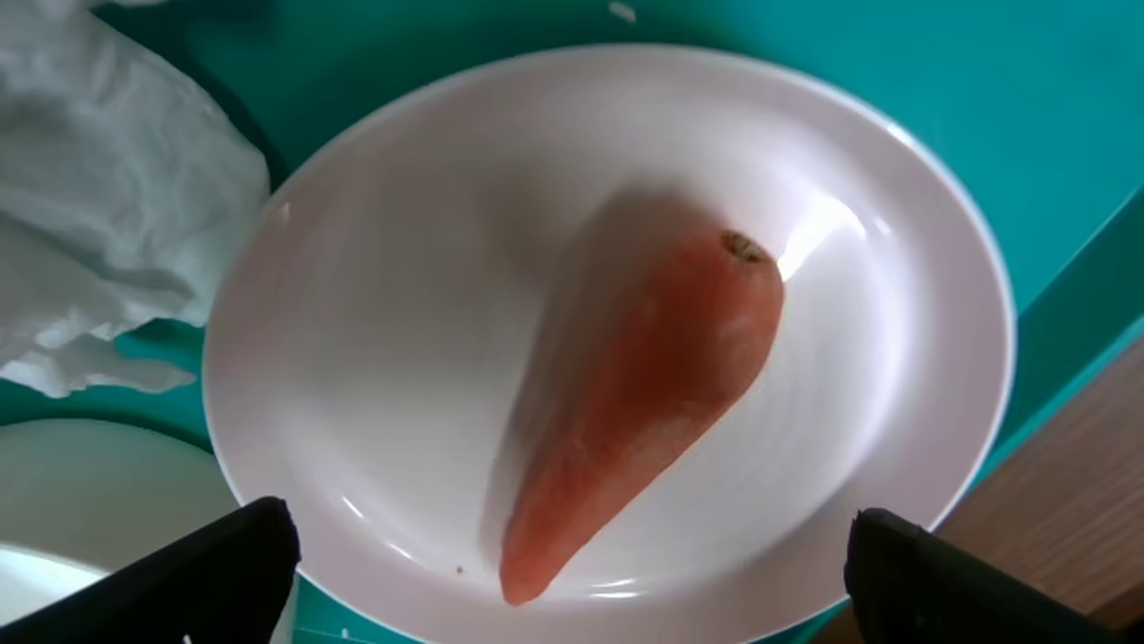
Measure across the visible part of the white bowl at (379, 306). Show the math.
Physical size: about 17.4 cm
Edge pixels: (208, 345), (1012, 345)
Apparent size = 1012 - 208 = 804 px
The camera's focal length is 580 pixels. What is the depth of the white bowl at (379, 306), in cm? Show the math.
Distance = focal length * physical size / apparent size = 580 * 17.4 / 804 = 12.6 cm
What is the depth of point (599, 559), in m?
0.189
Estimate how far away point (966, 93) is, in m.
0.119
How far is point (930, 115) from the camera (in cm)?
12.1
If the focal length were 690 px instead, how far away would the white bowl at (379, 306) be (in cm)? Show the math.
Distance = focal length * physical size / apparent size = 690 * 17.4 / 804 = 14.9 cm
